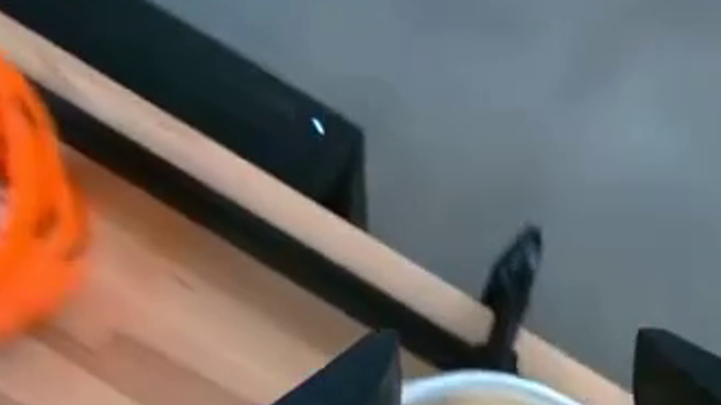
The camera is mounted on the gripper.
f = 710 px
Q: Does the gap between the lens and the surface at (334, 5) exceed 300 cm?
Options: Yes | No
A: No
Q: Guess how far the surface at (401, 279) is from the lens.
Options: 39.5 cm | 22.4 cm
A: 39.5 cm
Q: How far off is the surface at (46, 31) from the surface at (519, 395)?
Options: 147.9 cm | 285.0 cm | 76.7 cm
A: 76.7 cm
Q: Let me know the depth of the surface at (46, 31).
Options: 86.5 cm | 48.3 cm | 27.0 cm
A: 86.5 cm
